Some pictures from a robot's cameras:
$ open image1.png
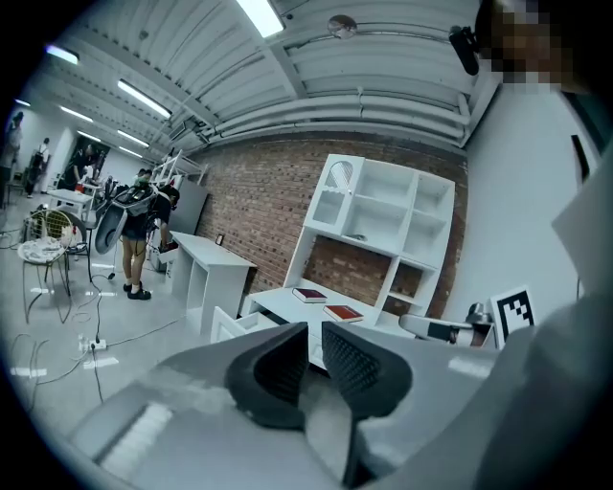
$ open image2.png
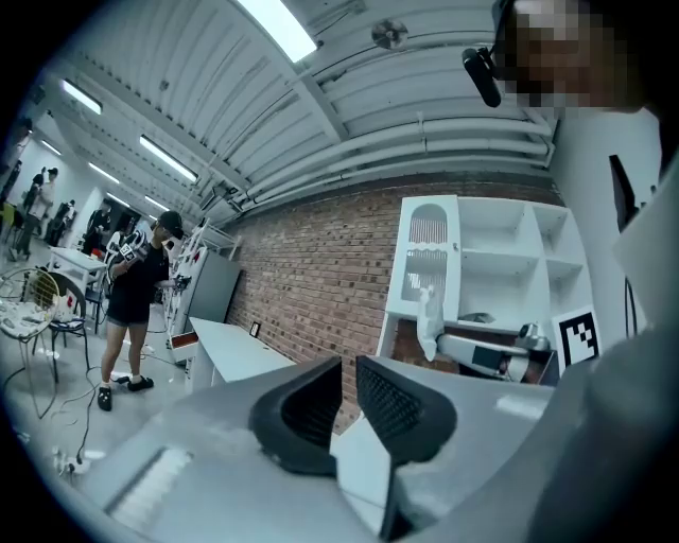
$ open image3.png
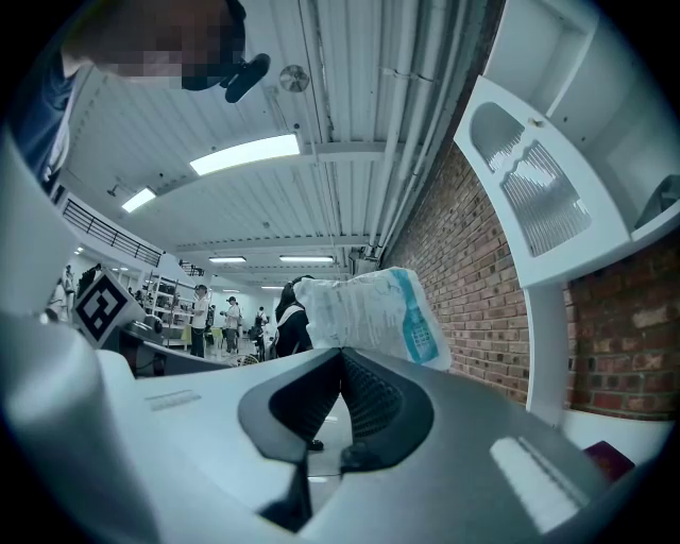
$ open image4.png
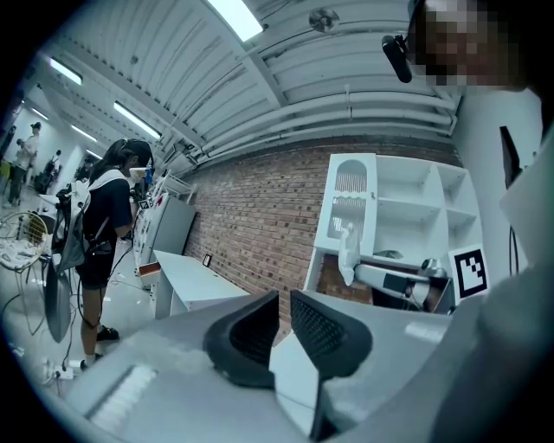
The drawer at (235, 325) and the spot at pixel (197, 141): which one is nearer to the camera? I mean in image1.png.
the drawer at (235, 325)

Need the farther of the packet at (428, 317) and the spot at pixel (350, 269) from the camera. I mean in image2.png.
the spot at pixel (350, 269)

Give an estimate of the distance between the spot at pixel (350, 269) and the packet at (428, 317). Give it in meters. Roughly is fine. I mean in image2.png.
1.0 metres

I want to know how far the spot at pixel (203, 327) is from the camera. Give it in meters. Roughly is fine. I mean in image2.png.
1.1 metres

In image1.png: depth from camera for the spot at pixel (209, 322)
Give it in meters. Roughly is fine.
1.1 metres

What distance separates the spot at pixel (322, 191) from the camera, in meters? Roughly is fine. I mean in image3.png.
2.0 metres

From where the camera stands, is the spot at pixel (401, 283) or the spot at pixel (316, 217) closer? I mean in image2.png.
the spot at pixel (401, 283)

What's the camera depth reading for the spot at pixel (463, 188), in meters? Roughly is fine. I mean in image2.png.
1.0 metres

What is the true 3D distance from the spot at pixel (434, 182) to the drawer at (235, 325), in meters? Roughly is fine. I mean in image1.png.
1.4 metres

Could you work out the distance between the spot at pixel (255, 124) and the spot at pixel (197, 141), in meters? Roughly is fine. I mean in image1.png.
1.8 metres

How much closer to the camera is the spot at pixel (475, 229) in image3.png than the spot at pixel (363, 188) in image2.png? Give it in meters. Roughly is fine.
0.7 metres

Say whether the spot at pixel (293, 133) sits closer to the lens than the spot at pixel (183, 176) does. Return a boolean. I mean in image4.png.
true

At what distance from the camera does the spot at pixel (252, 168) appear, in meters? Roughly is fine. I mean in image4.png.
1.6 metres

